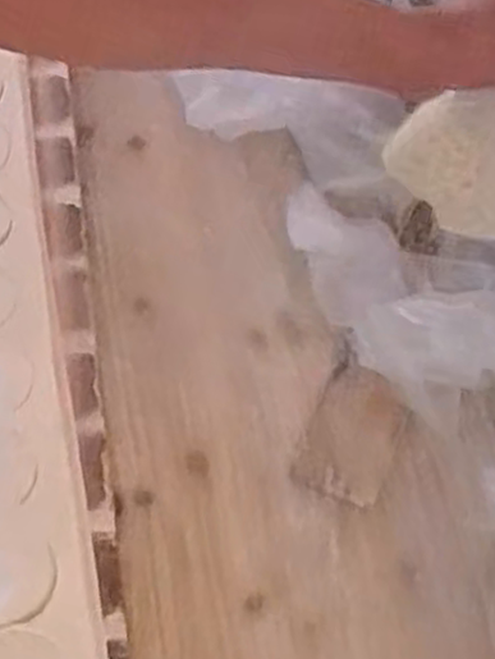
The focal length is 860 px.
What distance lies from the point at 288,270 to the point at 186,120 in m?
0.180

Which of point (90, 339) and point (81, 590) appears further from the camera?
point (90, 339)

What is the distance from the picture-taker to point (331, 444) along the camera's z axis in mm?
656

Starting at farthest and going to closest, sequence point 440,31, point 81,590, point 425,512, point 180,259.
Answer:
point 180,259 → point 425,512 → point 81,590 → point 440,31

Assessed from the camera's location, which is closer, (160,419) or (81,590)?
(81,590)

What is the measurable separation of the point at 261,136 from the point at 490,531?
0.370 m

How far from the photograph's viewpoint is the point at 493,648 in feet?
1.975

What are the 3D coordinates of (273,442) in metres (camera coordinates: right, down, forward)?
(0.019, 0.083, 0.658)

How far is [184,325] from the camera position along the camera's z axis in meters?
0.714

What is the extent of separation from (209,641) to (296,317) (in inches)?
9.80

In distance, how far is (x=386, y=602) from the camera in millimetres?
614

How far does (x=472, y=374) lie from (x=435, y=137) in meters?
0.180

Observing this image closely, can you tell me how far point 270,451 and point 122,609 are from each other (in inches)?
5.93

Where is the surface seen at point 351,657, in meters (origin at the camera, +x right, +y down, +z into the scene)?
(0.068, 0.215, 0.598)

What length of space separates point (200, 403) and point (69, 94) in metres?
0.339

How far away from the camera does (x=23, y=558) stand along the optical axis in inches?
22.71

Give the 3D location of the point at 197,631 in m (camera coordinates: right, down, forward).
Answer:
(-0.034, 0.200, 0.601)

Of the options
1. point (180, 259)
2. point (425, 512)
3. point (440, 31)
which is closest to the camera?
point (440, 31)

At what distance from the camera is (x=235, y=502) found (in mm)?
640

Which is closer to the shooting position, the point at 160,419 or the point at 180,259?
the point at 160,419

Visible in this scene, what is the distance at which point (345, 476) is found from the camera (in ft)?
2.125

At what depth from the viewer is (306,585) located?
61.6 cm

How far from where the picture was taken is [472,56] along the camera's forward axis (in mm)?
492
